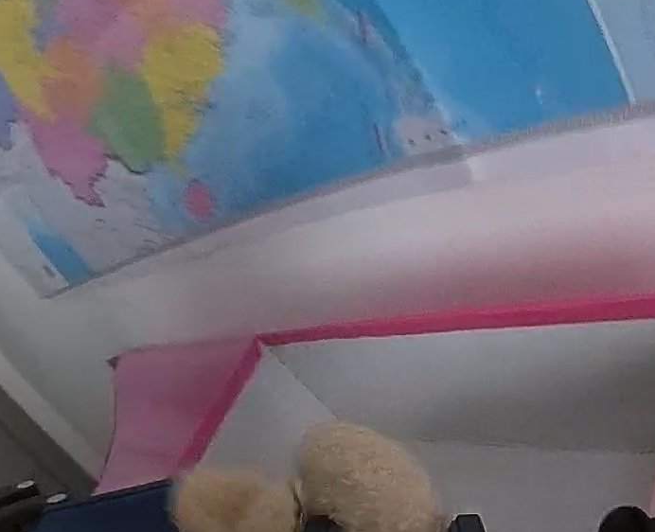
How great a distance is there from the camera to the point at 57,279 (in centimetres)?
66.7

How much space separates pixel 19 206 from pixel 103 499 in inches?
20.44

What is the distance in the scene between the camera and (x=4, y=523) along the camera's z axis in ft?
0.50

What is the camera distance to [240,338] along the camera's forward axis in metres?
0.47

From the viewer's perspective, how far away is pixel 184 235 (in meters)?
0.42

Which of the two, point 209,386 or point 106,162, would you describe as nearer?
point 106,162

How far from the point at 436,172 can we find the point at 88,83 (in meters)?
0.25

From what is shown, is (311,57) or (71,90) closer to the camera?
(311,57)

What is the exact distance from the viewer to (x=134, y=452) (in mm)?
547

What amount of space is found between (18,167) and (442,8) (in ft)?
1.53

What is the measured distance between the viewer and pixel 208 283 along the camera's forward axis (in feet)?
1.49

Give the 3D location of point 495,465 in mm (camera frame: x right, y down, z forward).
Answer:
(84, 98, 270)

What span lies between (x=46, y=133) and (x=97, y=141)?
0.08m

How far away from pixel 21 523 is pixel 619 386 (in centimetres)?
22.2

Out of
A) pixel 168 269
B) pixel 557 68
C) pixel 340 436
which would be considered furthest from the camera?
pixel 168 269

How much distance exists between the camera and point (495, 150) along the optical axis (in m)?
0.24

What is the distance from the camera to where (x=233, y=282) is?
43.1 centimetres

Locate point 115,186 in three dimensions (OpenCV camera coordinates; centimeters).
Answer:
(-16.4, -6.6, 43.2)

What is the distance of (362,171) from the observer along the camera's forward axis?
0.29 meters

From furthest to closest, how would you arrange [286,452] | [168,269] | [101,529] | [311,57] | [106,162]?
[168,269] > [106,162] > [286,452] > [311,57] > [101,529]

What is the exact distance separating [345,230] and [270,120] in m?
0.07

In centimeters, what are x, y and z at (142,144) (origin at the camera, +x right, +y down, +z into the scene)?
(-12.4, -8.5, 37.6)

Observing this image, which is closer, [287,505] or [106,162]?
[287,505]
